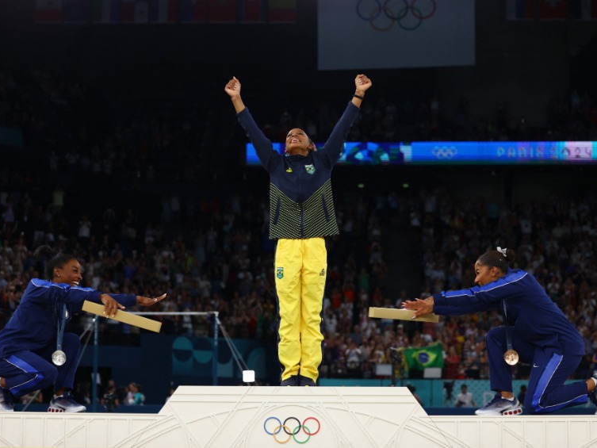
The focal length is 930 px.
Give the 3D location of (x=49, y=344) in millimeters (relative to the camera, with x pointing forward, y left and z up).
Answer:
(8148, 2168, -1050)

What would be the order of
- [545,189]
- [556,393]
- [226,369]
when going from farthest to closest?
1. [545,189]
2. [226,369]
3. [556,393]

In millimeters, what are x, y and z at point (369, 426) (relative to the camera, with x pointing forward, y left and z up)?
(6402, -490, -1388)

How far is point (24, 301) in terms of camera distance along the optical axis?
8024mm

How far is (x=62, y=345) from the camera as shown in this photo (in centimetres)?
805

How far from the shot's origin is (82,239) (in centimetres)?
2575

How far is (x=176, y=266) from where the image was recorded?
2536 centimetres

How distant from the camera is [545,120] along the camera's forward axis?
31.2 metres

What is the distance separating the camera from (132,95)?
33.0m

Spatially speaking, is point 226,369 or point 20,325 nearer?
point 20,325

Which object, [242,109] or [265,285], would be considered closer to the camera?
[242,109]

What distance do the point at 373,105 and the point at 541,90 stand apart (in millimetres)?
5731

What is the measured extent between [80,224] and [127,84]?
8.80 meters

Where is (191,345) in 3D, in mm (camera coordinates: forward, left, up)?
(20650, 2366, -2682)

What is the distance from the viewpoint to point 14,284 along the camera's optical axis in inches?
796

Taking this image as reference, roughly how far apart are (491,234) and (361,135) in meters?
4.92

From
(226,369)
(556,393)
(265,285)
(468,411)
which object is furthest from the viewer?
(265,285)

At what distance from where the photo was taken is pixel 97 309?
7.52 m

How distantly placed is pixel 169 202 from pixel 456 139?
8.95 meters

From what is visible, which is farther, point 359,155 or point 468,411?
point 359,155

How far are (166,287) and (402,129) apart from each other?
943 centimetres

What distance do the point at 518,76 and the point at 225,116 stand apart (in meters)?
10.1

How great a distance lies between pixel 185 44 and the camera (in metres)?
33.9
